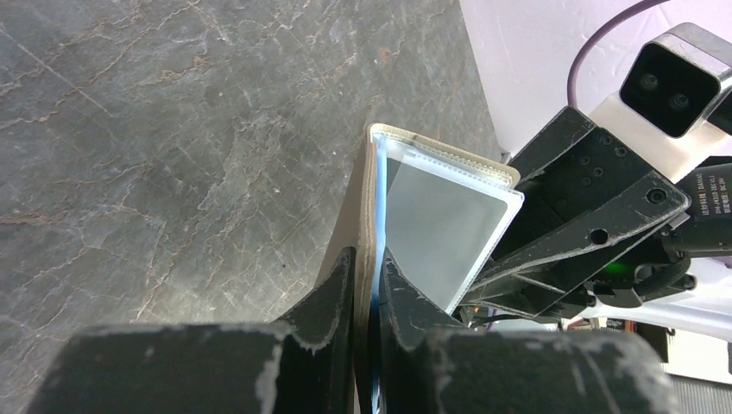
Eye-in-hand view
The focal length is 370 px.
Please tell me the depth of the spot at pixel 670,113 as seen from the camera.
about 19.6 cm
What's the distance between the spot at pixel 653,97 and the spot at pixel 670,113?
about 1.2 cm
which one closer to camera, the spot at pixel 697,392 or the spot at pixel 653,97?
the spot at pixel 653,97
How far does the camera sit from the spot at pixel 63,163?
about 17.6 cm
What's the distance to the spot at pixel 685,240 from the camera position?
about 24.3 cm
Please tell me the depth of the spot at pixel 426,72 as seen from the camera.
about 47.1 cm
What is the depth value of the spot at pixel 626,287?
about 30.1 cm
